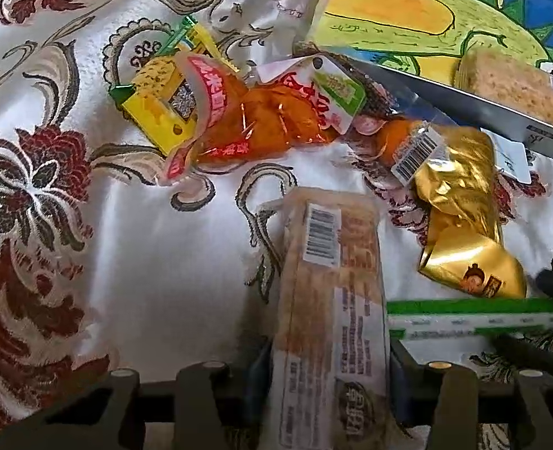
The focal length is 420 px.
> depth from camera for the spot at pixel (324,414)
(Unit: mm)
106mm
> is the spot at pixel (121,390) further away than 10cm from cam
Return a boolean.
false
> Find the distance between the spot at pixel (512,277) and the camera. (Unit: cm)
18.7cm
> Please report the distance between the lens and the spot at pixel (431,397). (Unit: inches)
3.6in
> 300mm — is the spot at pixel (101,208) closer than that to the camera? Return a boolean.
true
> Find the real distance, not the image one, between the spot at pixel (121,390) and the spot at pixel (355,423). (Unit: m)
0.064m
